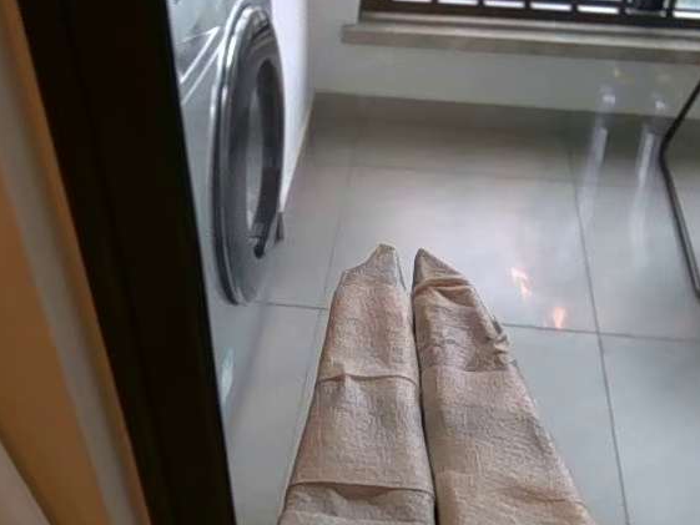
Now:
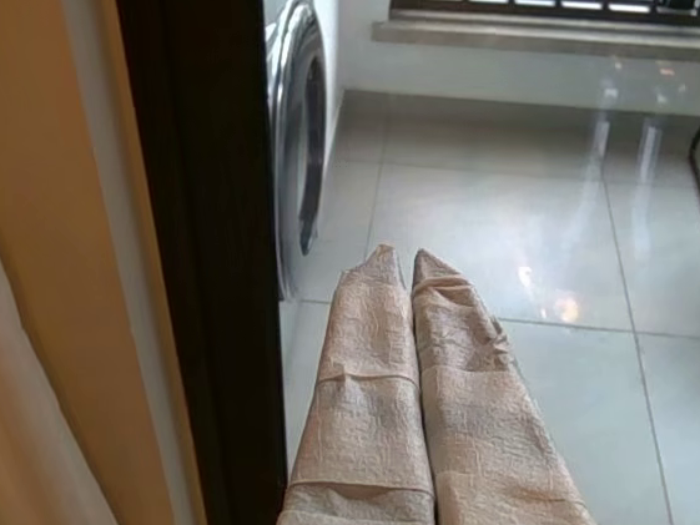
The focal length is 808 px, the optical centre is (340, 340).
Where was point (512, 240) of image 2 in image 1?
[482, 241]
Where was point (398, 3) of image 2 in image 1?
[368, 5]
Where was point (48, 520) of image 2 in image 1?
out of view
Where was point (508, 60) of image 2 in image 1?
[477, 61]
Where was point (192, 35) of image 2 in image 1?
[98, 35]
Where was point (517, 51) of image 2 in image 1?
[485, 53]
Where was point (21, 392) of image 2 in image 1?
out of view
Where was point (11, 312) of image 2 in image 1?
out of view
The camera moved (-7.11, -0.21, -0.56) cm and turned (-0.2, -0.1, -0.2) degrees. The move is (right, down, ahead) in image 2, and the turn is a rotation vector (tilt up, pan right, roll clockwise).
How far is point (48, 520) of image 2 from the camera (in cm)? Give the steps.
Same point in image 1: out of view, so can't triangulate
Depth by eye: about 81.1 cm
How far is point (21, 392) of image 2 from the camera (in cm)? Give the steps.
Same point in image 1: out of view, so can't triangulate
Depth by eye: about 69.6 cm
